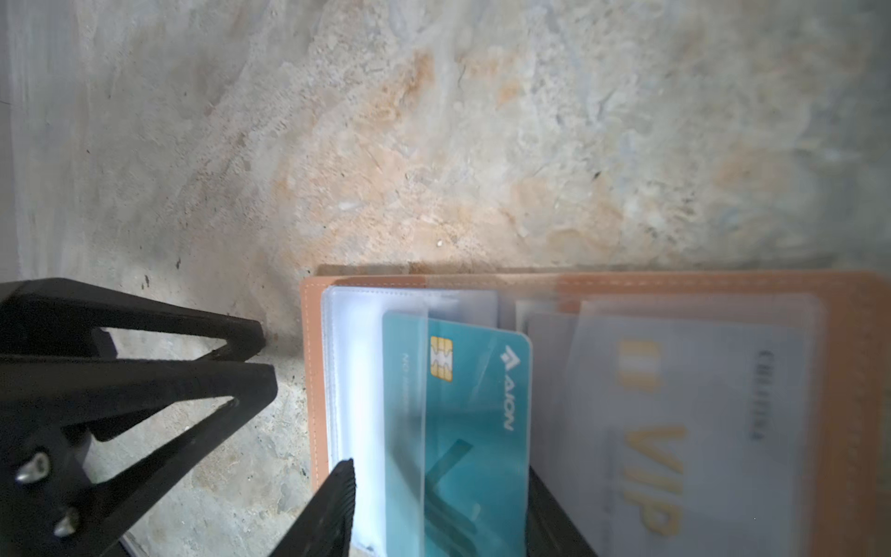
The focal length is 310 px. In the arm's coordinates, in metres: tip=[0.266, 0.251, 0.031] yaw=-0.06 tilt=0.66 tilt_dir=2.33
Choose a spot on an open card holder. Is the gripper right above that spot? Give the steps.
Open card holder: pixel (313, 385)
Where the gripper would land: (433, 474)
Error right in the image: about -0.074 m
Error up in the image: about 0.009 m
Image right, in the arm's axes = (cos(yaw), sin(yaw)) = (cos(-0.06), sin(-0.06)) = (0.998, -0.060)
Image up, in the arm's axes = (-sin(yaw), cos(yaw)) = (0.060, 0.998)
Move = error right * image right + error up * image up = -0.074 * (0.998, -0.060) + 0.009 * (0.060, 0.998) = (-0.073, 0.013) m
Goal = tip + move = (0.266, 0.251) + (-0.073, 0.013) = (0.193, 0.264) m
Length of the move = sqrt((-0.073)^2 + 0.013^2) = 0.074 m
Lined up (within 0.02 m)? 0.074 >= 0.02, so no
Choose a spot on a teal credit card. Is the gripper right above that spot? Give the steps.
Teal credit card: pixel (476, 434)
Where the gripper would land: (433, 474)
Error right in the image: about 0.017 m
Error up in the image: about 0.018 m
Image right, in the arm's axes = (cos(yaw), sin(yaw)) = (cos(-0.06), sin(-0.06)) = (0.998, -0.060)
Image up, in the arm's axes = (-sin(yaw), cos(yaw)) = (0.060, 0.998)
Move = error right * image right + error up * image up = 0.017 * (0.998, -0.060) + 0.018 * (0.060, 0.998) = (0.018, 0.017) m
Goal = tip + move = (0.266, 0.251) + (0.018, 0.017) = (0.284, 0.268) m
Length of the move = sqrt(0.018^2 + 0.017^2) = 0.025 m
Lined up (within 0.02 m)? 0.025 >= 0.02, so no
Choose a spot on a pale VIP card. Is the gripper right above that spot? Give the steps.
Pale VIP card: pixel (699, 410)
Where the gripper would land: (433, 474)
Error right in the image: about 0.065 m
Error up in the image: about 0.027 m
Image right, in the arm's axes = (cos(yaw), sin(yaw)) = (cos(-0.06), sin(-0.06)) = (0.998, -0.060)
Image up, in the arm's axes = (-sin(yaw), cos(yaw)) = (0.060, 0.998)
Move = error right * image right + error up * image up = 0.065 * (0.998, -0.060) + 0.027 * (0.060, 0.998) = (0.066, 0.023) m
Goal = tip + move = (0.266, 0.251) + (0.066, 0.023) = (0.332, 0.274) m
Length of the move = sqrt(0.066^2 + 0.023^2) = 0.070 m
Lined up (within 0.02 m)? 0.070 >= 0.02, so no
